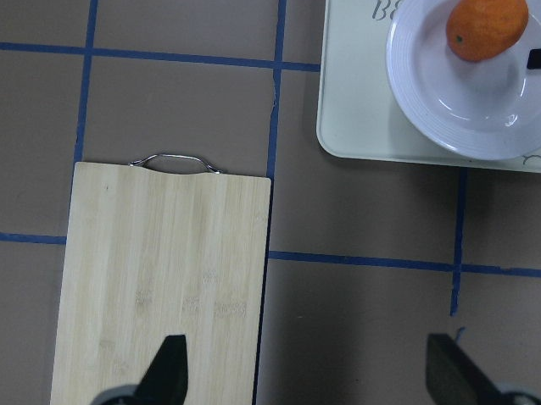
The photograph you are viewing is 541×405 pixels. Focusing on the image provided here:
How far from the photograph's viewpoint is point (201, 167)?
48.6 cm

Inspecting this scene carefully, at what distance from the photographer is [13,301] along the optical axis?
48.2cm

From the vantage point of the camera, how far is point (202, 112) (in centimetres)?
49.0

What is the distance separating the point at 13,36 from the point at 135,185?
0.817ft

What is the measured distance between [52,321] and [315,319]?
32.3cm

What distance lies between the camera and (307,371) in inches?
18.84

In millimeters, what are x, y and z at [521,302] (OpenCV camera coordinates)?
(310, 124, 480)

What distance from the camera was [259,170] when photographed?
1.601 ft

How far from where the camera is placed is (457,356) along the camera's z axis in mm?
126

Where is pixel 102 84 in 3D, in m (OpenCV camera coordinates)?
(-0.210, -0.148, 0.492)

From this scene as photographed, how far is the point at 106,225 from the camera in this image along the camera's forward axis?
470mm

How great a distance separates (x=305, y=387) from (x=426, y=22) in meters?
0.440

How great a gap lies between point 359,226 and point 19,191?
1.392 ft

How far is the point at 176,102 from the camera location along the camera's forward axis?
1.610 feet

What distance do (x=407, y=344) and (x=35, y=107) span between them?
0.546 meters

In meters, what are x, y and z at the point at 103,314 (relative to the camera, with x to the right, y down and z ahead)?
(-0.198, 0.133, 0.467)

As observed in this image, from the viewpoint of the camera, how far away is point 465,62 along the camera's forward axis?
1.443 ft

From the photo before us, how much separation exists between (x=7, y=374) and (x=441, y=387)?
0.535 metres
